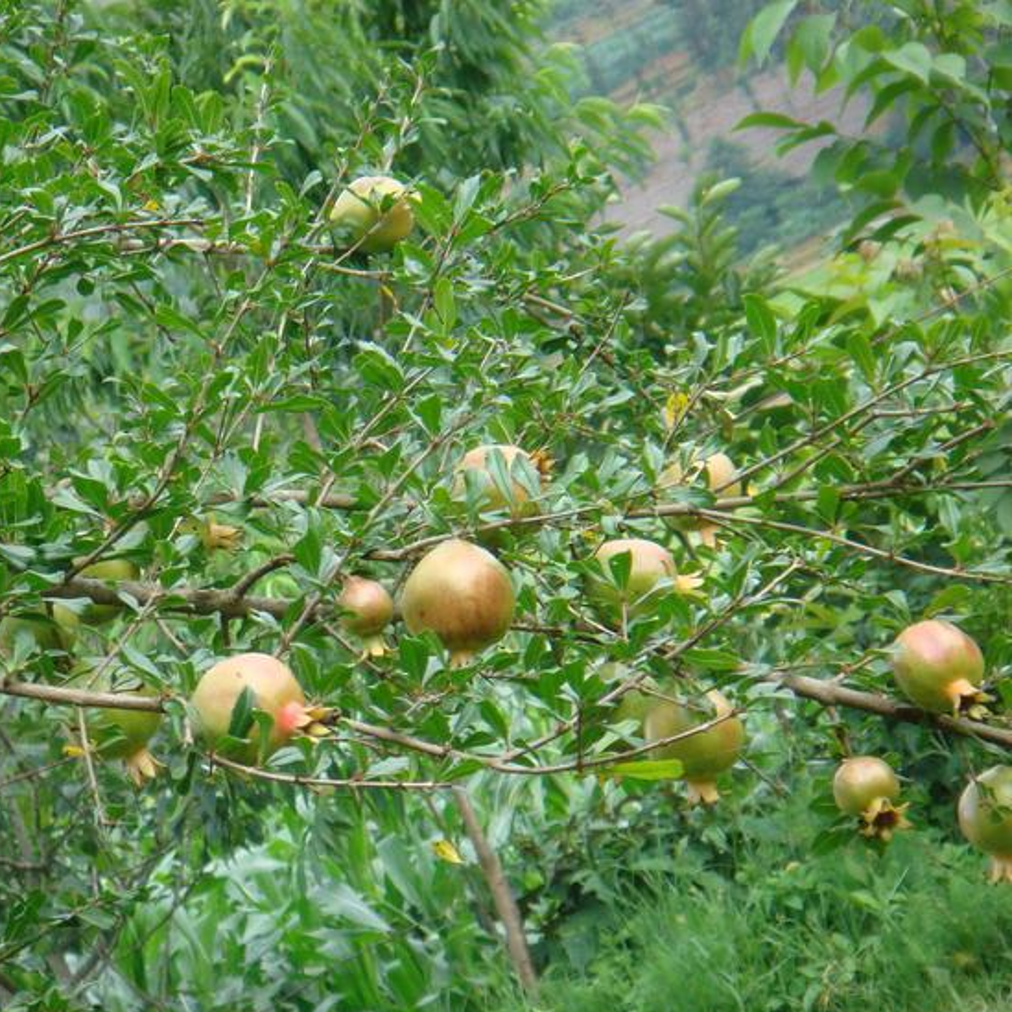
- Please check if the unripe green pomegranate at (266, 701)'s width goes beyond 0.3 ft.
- Nope.
